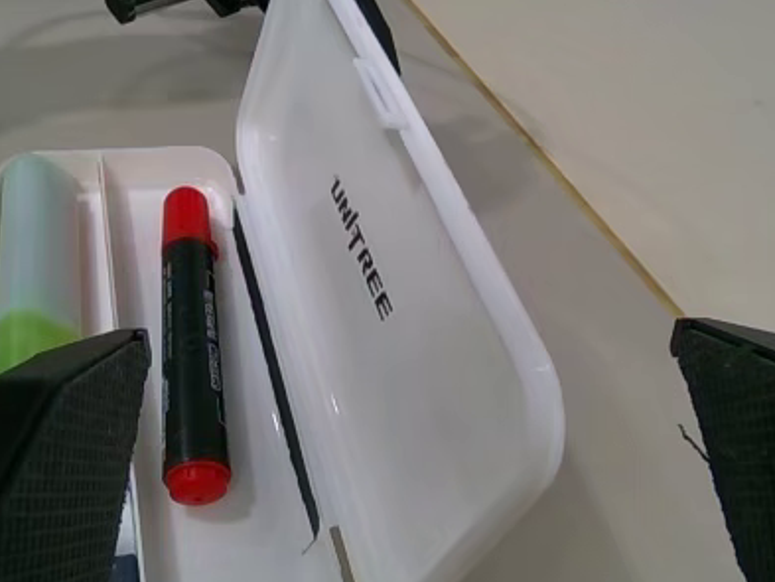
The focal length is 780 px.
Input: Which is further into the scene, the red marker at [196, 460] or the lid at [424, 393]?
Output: The red marker
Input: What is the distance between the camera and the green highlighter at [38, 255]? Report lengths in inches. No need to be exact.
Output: Approx. 9 in
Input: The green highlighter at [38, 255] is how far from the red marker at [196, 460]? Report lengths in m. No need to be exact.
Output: Approx. 0.08 m
